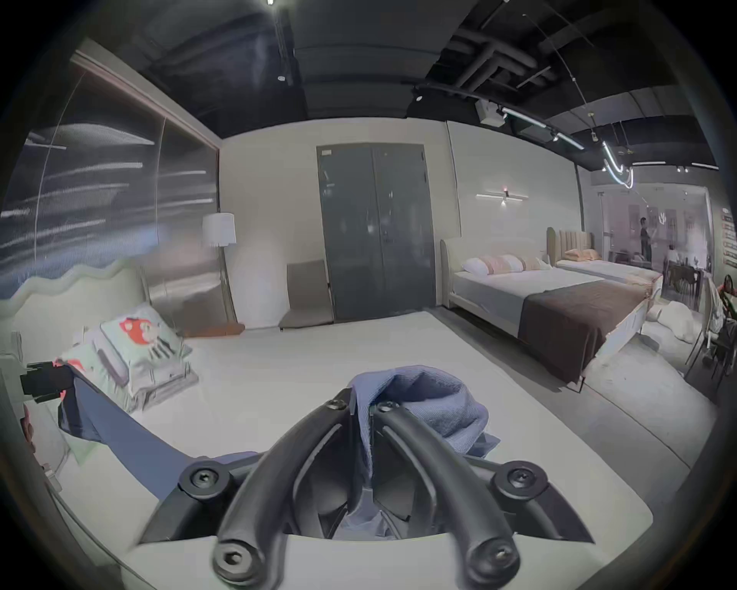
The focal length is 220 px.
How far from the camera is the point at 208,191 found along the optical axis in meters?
2.033

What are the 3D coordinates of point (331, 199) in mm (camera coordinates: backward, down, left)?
(-2534, -1214, 464)

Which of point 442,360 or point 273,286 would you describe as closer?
point 442,360

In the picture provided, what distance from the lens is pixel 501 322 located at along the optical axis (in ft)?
5.759

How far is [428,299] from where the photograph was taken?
302.3 centimetres

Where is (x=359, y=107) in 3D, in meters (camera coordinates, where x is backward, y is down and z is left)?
(-2.096, -2.394, 0.111)

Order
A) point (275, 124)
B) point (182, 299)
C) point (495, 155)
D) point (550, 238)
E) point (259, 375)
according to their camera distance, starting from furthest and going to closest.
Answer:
point (550, 238)
point (495, 155)
point (275, 124)
point (182, 299)
point (259, 375)

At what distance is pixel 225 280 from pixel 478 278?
10.189 ft

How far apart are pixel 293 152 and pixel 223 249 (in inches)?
61.49

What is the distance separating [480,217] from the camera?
2819mm

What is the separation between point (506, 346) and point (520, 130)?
3764mm

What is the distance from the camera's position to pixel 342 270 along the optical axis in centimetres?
275.5

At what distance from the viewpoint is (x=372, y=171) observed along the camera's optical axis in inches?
99.15

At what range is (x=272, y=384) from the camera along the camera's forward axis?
2.306 ft

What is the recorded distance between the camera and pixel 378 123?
235.8 centimetres

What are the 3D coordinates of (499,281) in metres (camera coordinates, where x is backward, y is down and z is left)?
(-1.965, -0.149, -1.326)

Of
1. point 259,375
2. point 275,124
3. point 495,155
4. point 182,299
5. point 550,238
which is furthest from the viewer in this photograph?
point 550,238

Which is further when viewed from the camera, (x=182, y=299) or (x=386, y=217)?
(x=386, y=217)

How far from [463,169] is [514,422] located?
3.238 metres

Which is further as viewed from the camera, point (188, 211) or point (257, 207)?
point (257, 207)

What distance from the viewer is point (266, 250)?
253.2 centimetres

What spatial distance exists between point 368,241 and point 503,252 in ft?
6.372

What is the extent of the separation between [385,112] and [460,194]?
155.1 centimetres
